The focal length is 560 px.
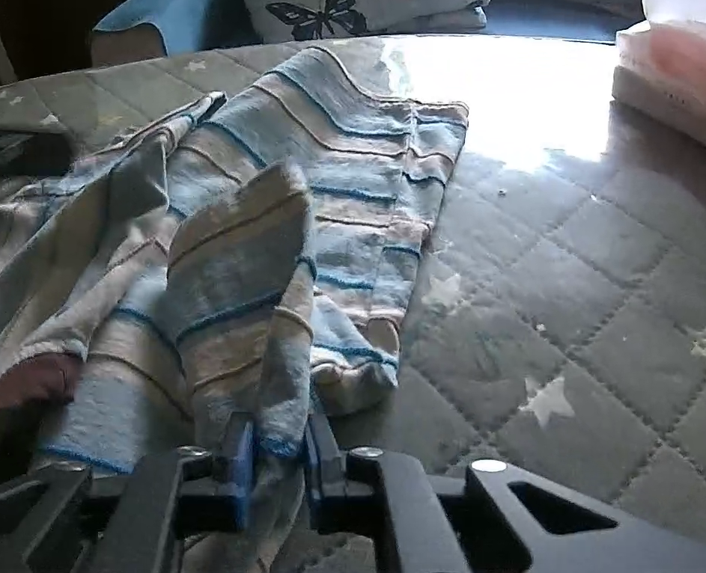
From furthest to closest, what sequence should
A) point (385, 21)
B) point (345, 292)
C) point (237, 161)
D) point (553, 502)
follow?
point (385, 21)
point (237, 161)
point (345, 292)
point (553, 502)

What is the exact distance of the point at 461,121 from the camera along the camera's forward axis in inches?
14.13

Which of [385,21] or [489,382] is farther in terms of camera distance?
[385,21]

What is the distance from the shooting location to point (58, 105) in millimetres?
479

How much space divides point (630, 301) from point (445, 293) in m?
0.092

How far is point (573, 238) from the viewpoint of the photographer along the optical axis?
277mm

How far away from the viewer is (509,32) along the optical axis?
1344 mm

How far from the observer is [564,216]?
0.291 m

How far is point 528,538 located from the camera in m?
0.067

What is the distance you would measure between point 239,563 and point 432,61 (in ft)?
1.364

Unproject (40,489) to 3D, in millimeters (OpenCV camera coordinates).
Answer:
(-49, 33, 76)

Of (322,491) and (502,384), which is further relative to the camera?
(502,384)

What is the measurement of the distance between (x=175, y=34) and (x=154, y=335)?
1.217 m

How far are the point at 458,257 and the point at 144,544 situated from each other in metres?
0.227

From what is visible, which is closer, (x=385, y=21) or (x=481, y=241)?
(x=481, y=241)

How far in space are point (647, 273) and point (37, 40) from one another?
2690 mm

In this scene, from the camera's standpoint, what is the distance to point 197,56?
20.17 inches

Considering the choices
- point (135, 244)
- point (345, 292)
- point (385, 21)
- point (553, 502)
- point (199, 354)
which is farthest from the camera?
point (385, 21)

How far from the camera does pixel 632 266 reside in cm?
26.0

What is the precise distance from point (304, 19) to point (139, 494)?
4.652 feet

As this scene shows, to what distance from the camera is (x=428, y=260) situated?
0.889 ft

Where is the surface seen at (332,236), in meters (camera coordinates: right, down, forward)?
(-0.011, -0.026, 0.287)

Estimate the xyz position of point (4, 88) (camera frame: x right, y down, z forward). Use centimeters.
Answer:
(-42.0, -24.9, 55.8)
